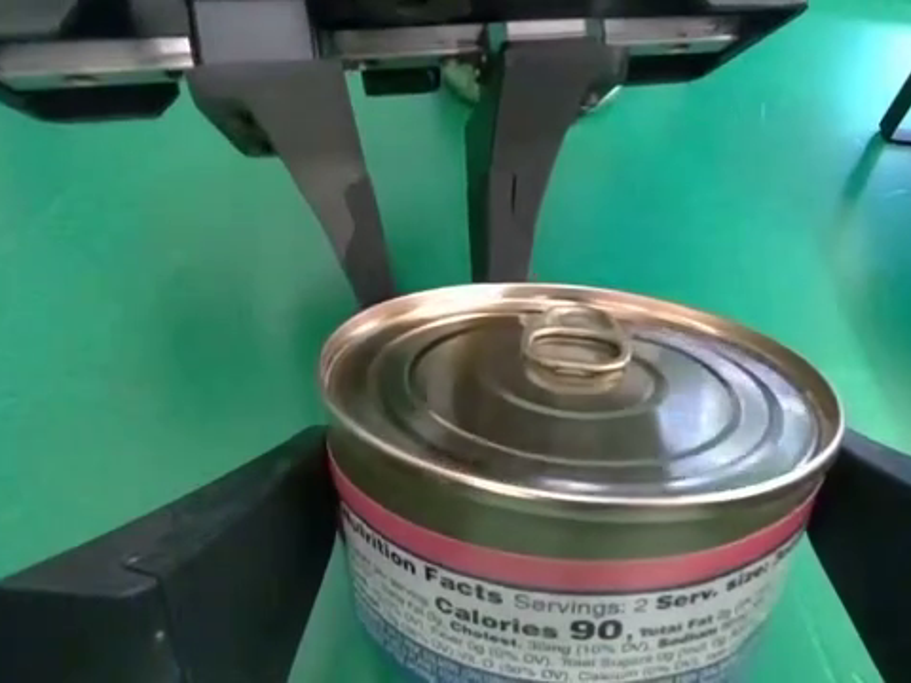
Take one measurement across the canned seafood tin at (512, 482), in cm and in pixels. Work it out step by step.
Real size ≈ 6.3 cm
Opposite edges: (334, 482), (822, 482)
Size in the image = 822 − 334 = 488 px
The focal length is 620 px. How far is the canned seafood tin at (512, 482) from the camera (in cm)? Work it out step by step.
Distance from the camera = focal length × real size ÷ size in the image = 620 × 6.3 ÷ 488 = 8.0 cm
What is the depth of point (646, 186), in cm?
19.6
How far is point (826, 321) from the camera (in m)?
0.170
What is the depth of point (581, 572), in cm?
7.0
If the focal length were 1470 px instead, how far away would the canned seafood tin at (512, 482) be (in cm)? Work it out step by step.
Distance from the camera = focal length × real size ÷ size in the image = 1470 × 6.3 ÷ 488 = 19.0 cm
